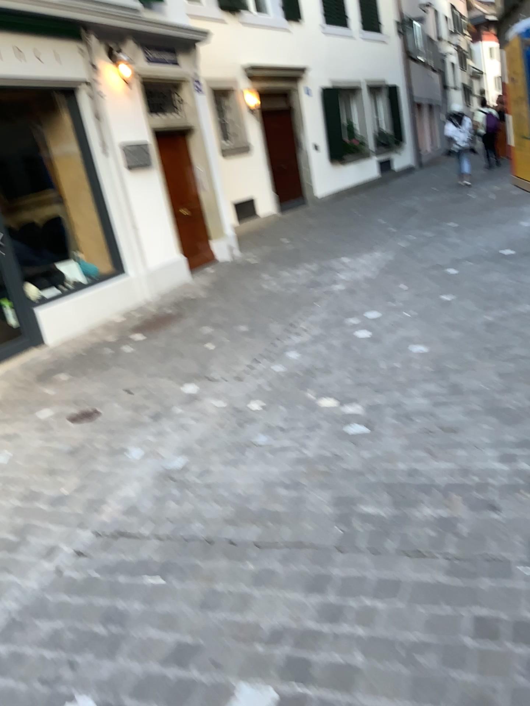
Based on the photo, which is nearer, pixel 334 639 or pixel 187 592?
pixel 334 639

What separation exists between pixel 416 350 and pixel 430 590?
84.7 inches

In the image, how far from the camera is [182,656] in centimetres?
170

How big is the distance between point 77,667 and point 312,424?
1598 millimetres

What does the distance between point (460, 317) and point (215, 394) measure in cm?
179

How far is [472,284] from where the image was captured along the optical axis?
4.78 m

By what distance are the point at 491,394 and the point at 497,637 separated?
1.53 meters

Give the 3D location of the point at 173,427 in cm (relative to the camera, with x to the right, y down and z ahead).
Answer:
(-52, 48, 342)

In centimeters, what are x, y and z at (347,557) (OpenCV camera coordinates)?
(28, 70, 196)

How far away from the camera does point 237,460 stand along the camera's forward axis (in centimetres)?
284

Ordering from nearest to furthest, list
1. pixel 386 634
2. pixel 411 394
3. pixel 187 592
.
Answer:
pixel 386 634 → pixel 187 592 → pixel 411 394

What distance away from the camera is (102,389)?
436 centimetres

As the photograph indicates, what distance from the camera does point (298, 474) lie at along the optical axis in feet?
8.42

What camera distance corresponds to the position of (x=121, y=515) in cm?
259

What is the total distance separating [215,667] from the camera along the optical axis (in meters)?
1.63

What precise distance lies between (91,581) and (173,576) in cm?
34

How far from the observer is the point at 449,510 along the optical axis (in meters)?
2.06

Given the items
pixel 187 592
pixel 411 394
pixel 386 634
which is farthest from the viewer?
pixel 411 394

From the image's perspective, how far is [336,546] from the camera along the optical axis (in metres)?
2.03

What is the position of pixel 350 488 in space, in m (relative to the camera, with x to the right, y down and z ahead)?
(0.35, 0.57, 2.36)

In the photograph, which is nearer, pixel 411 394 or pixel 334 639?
pixel 334 639

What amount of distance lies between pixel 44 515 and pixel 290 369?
1804 millimetres
